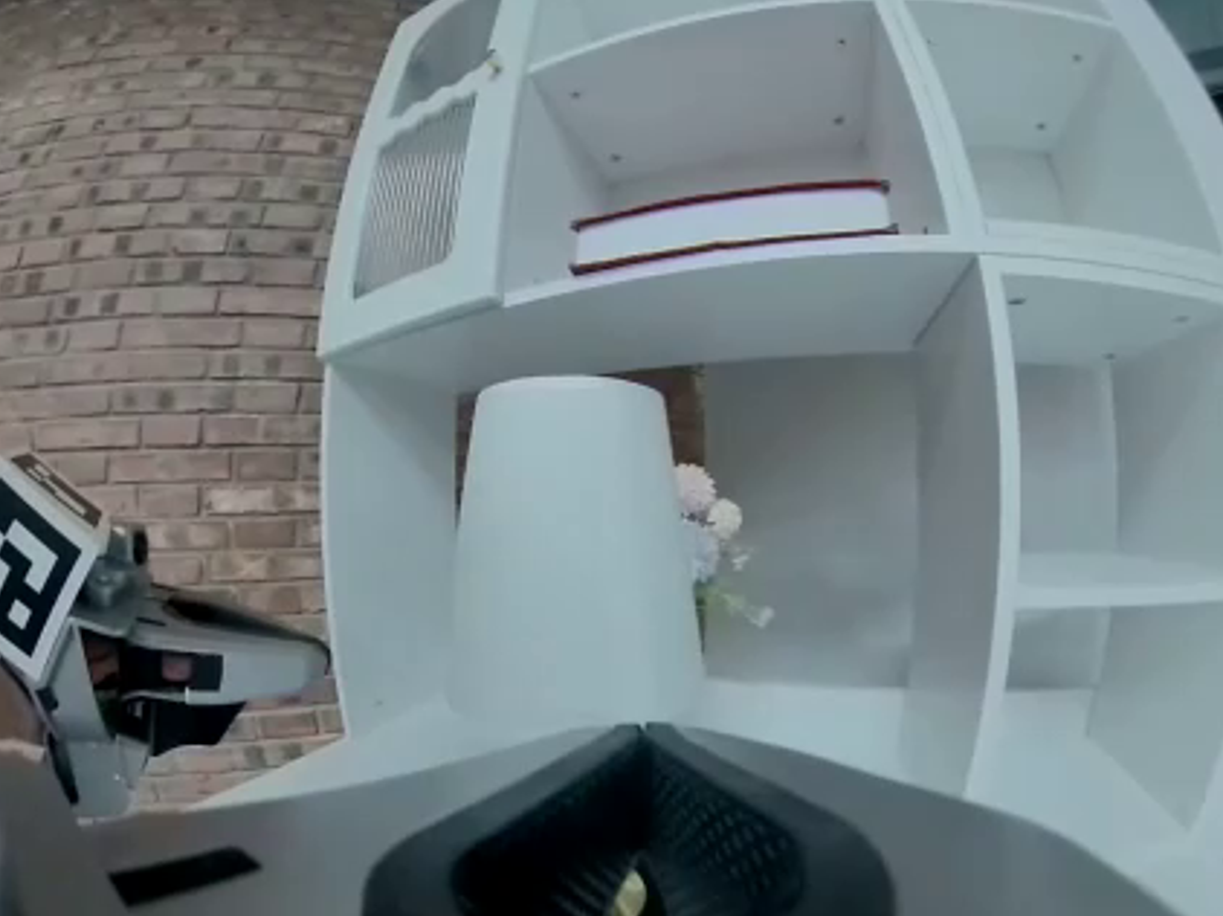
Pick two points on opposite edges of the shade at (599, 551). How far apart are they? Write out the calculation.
Actual span ≈ 11.7 cm
Opposite edges: (456, 558), (693, 548)
Span in pixels = sqrt((693 - 456)^2 + (558 - 548)^2) = 237 px
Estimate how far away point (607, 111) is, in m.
0.43
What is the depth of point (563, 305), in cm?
37.9
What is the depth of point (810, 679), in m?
0.92
